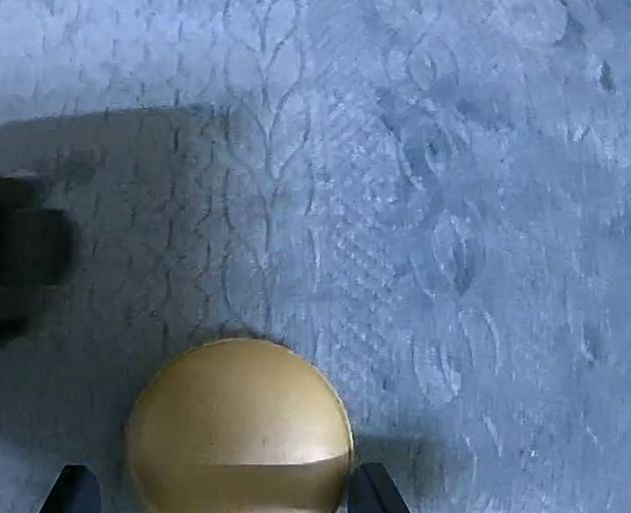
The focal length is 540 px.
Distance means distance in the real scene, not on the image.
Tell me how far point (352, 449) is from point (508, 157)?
91mm

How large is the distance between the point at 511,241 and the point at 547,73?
2.41 inches

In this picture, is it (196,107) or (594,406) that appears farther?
(196,107)

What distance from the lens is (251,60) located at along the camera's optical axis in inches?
6.22

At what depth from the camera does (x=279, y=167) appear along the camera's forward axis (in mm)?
147

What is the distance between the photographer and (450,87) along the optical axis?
155 millimetres

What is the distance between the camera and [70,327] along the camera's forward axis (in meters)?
0.135

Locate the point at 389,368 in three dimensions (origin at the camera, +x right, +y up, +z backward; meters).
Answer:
(0.018, -0.027, -0.131)

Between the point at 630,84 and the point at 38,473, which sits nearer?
the point at 38,473

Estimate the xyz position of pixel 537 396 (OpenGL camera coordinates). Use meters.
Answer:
(0.058, -0.033, -0.129)

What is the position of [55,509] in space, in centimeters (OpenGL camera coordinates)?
(-4.7, -4.6, -8.4)

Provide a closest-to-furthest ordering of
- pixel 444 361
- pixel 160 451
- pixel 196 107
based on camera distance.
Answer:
pixel 160 451 → pixel 444 361 → pixel 196 107

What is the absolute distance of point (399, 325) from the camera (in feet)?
0.441

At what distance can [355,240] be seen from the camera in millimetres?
141

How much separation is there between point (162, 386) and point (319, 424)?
1.43 inches

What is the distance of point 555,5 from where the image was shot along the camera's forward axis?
16.6 centimetres

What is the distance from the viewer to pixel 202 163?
0.486ft

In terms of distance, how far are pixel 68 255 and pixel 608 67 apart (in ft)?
0.595

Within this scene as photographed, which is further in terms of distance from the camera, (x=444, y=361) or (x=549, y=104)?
(x=549, y=104)

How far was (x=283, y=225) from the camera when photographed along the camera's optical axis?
0.142 metres

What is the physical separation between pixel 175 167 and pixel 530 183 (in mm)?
100

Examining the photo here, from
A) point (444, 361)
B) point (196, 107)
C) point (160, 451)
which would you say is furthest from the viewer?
point (196, 107)

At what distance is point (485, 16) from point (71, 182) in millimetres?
141
